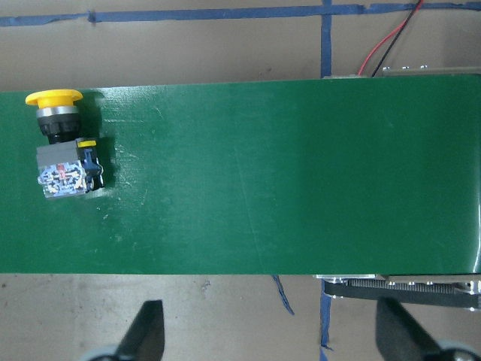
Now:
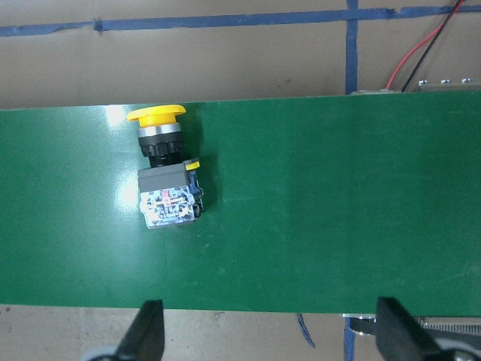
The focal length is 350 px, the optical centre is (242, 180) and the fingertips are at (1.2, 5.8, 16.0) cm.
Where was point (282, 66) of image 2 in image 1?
[263, 56]
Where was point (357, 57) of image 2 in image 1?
[331, 48]
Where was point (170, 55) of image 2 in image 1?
[159, 45]
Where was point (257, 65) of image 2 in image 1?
[240, 54]
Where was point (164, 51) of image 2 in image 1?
[153, 41]
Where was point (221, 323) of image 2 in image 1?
[207, 295]
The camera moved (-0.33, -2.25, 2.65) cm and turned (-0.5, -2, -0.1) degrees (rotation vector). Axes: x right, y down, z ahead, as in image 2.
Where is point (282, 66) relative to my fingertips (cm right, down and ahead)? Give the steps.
In image 1: (263, 56)
Lens distortion: small
Corrected for the turn = (263, 56) rotated by (0.5, 2, 0.1) degrees = (276, 52)
Parallax in y = 52 - 66 = -14 px
Pixels from centre = 52 - 180 = -128 px
Depth = (focal length * move down - pixels from centre * move ahead) / parallax = (350 * (-2.25) - (-128) * 2.65) / (-14) = (-787.5 - (-339.2)) / (-14) = -448.3 / (-14) = 32.0 cm
Right of the camera = (x - centre x) * depth / focal length = (282 - 242) * 32.0 / 350 = 3.7 cm
Down from the camera = (y - centre y) * depth / focal length = (66 - 180) * 32.0 / 350 = -10.4 cm
From the fingertips = (right, down, depth) - fingertips = (3.7, -10.4, 32.0) - (1.2, 5.8, 16.0) = (2.5, -16.2, 16.0) cm
Between the fingers? no
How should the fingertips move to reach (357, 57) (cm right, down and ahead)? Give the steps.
In image 1: (331, 48)
Lens distortion: small
Corrected for the turn = (331, 48) rotated by (0.5, 2, 0.1) degrees = (345, 43)
Parallax in y = 43 - 57 = -14 px
Pixels from centre = 43 - 180 = -137 px
Depth = (focal length * move down - pixels from centre * move ahead) / parallax = (350 * (-2.25) - (-137) * 2.65) / (-14) = (-787.5 - (-363.05)) / (-14) = -424.45 / (-14) = 30.3 cm
Right of the camera = (x - centre x) * depth / focal length = (357 - 242) * 30.3 / 350 = 10.0 cm
Down from the camera = (y - centre y) * depth / focal length = (57 - 180) * 30.3 / 350 = -10.6 cm
From the fingertips = (right, down, depth) - fingertips = (10.0, -10.6, 30.3) - (1.2, 5.8, 16.0) = (8.8, -16.4, 14.3) cm
Between the fingers? no
